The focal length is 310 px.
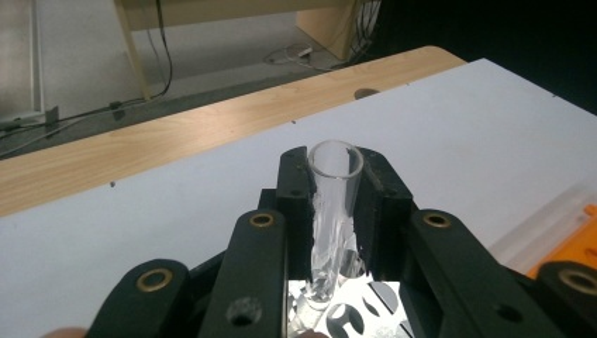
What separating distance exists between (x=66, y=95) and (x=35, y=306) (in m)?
1.697

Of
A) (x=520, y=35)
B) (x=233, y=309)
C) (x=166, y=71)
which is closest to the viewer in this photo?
(x=233, y=309)

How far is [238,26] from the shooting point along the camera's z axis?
2.178m

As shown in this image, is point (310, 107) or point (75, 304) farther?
point (310, 107)

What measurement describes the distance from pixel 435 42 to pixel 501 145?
1.085 m

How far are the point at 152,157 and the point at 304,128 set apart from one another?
17.3 centimetres

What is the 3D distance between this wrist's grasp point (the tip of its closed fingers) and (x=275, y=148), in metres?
0.224

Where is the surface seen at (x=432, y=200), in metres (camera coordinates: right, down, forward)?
(0.133, 0.031, 0.301)

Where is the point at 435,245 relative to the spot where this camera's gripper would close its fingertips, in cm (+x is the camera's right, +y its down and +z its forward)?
(2.0, 0.9, -4.8)

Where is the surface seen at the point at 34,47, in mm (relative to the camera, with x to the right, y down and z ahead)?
(-1573, -728, 1809)

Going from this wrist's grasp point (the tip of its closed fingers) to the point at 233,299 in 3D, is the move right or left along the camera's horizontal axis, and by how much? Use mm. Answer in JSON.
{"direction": "left", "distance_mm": 21}

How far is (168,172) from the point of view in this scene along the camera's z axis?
0.297 meters

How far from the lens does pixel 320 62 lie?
1.893 metres

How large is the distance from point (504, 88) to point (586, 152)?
0.144 m

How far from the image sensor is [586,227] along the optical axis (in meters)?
0.234

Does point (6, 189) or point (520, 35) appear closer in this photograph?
point (6, 189)

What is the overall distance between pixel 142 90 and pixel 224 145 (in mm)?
1411

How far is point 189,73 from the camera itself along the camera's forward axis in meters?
1.698

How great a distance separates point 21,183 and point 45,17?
255.5 cm

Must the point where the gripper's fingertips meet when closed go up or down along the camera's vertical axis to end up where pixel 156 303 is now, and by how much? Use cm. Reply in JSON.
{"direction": "down", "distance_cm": 1.6}

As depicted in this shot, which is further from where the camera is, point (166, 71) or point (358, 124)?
point (166, 71)

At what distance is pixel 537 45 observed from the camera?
0.956 m

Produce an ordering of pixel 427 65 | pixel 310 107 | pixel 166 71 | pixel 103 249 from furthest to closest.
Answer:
1. pixel 166 71
2. pixel 427 65
3. pixel 310 107
4. pixel 103 249

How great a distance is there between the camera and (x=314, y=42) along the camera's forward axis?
2.087 meters

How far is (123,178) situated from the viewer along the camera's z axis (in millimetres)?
288

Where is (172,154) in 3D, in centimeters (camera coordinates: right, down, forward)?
(-14.1, -1.7, 34.3)

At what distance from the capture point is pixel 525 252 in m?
0.269
